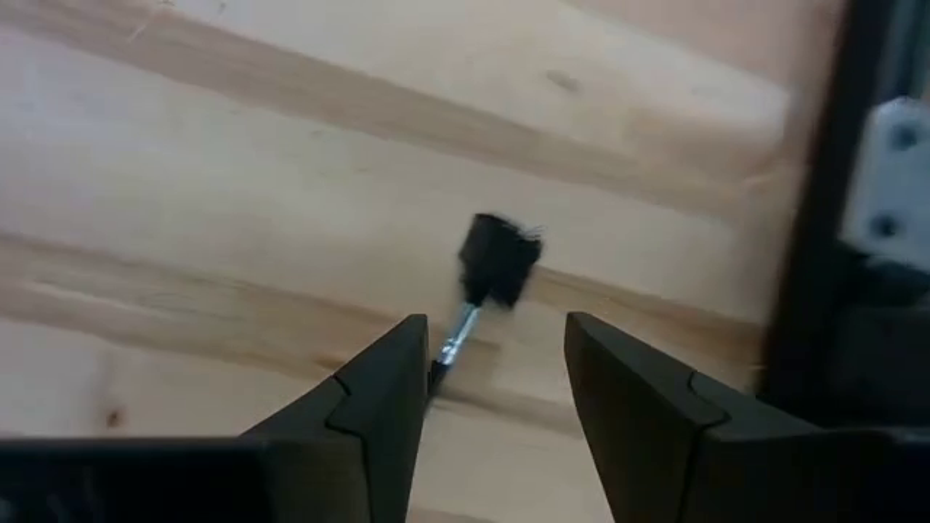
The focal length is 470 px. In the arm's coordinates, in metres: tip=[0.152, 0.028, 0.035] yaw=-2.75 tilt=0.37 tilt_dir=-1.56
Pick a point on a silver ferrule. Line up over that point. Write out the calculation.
Silver ferrule: at (470, 310)
Spot straight below the gripper: (473, 312)
Offset right in the picture ≈ -0.001 m
Offset up in the picture ≈ 0.000 m
Picture right, in the arm's axes = (cos(yaw), sin(yaw)) = (cos(-2.75), sin(-2.75)) = (-0.924, -0.382)
Picture up, in the arm's axes = (-sin(yaw), cos(yaw)) = (0.382, -0.924)
Move = offset right × picture right + offset up × picture up = -0.001 × (-0.924, -0.382) + 0.000 × (0.382, -0.924) = (0.001, 0.000) m
New position = tip + move = (0.152, 0.028) + (0.001, 0.000) = (0.153, 0.028) m
Distance to move = √(0.001² + 0.000²) = 0.001 m
Lined up already (within 0.02 m)? 0.001 < 0.02, so yes
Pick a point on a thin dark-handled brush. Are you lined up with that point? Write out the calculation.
Thin dark-handled brush: at (502, 249)
Spot straight below the gripper: (473, 312)
Offset right in the picture ≈ 0.009 m
Offset up in the picture ≈ 0.021 m
Picture right, in the arm's axes = (cos(yaw), sin(yaw)) = (cos(-2.75), sin(-2.75)) = (-0.924, -0.382)
Picture up, in the arm's axes = (-sin(yaw), cos(yaw)) = (0.382, -0.924)
Move = offset right × picture right + offset up × picture up = 0.009 × (-0.924, -0.382) + 0.021 × (0.382, -0.924) = (0.000, -0.023) m
New position = tip + move = (0.152, 0.028) + (0.000, -0.023) = (0.152, 0.005) m
Distance to move = √(0.000² + (-0.023)²) = 0.023 m
Lined up (within 0.02 m)? 0.023 ≥ 0.02, so no
